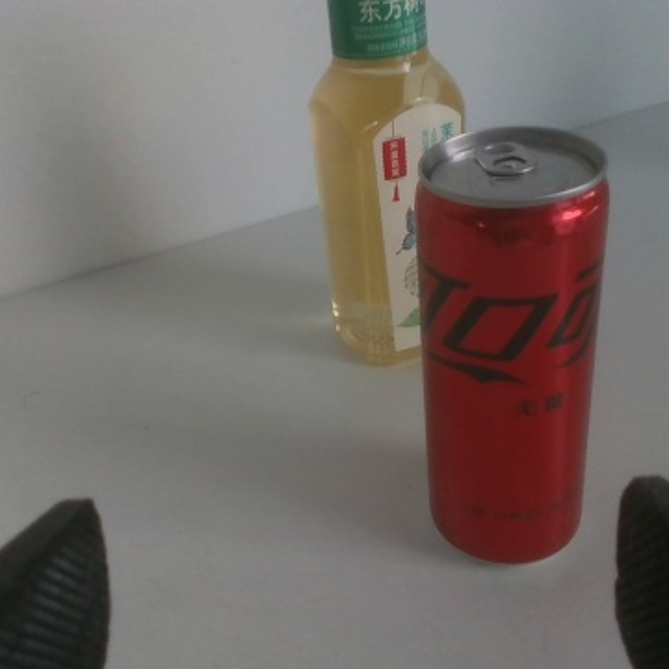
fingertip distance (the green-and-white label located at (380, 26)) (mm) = 273
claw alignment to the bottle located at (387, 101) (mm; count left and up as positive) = (-16, +37)
